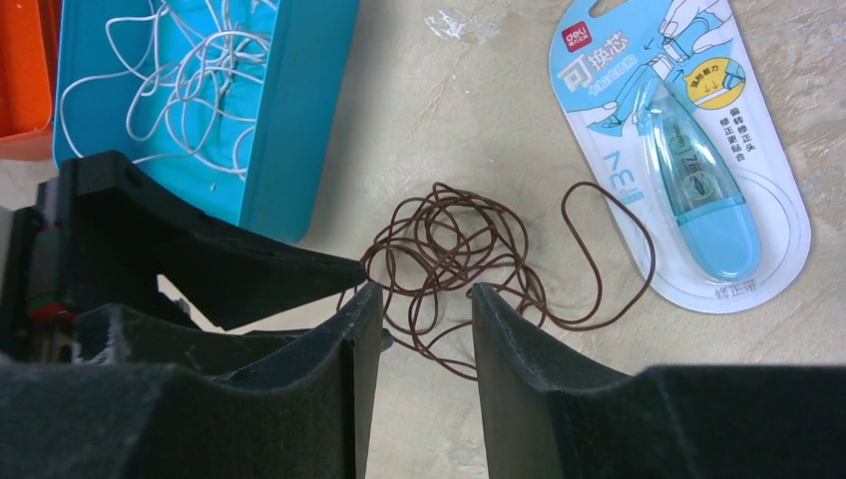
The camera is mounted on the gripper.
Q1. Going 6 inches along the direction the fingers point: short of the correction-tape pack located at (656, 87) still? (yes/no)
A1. No

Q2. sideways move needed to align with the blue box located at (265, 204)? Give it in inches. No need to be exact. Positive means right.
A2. -4

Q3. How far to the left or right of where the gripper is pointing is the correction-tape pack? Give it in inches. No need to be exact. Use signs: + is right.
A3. 4

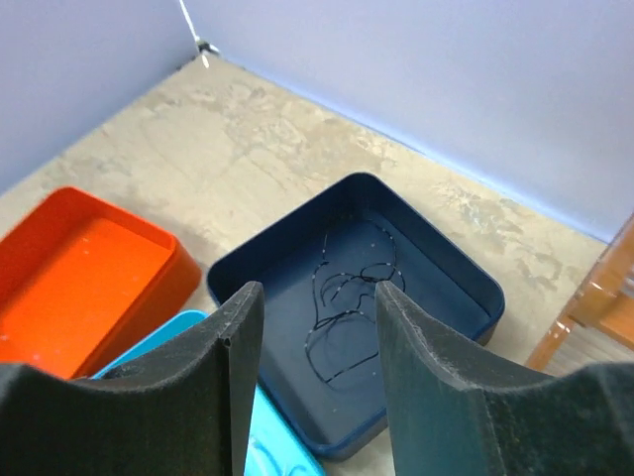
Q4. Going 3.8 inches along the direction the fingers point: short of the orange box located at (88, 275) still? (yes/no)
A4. Yes

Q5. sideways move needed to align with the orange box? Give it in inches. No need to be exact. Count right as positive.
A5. -10

